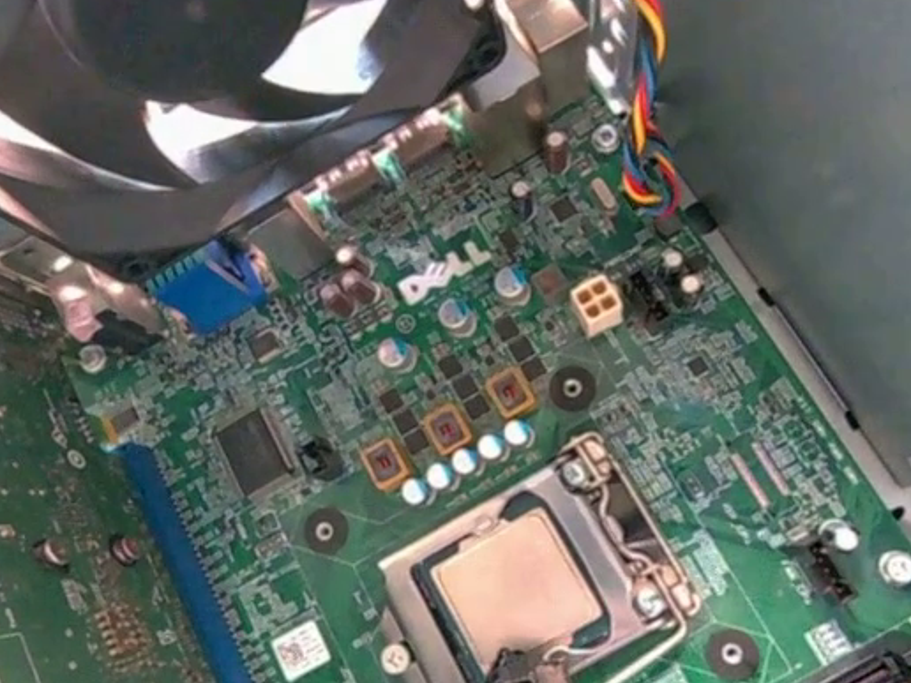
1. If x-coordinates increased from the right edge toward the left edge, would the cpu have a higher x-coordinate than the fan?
no
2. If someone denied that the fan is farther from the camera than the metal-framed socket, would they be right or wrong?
right
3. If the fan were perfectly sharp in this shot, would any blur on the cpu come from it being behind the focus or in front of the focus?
behind the focus
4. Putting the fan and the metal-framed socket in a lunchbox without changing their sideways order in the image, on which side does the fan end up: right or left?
left
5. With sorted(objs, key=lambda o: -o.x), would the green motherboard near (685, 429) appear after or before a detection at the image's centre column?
before
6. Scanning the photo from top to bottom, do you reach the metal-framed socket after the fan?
yes
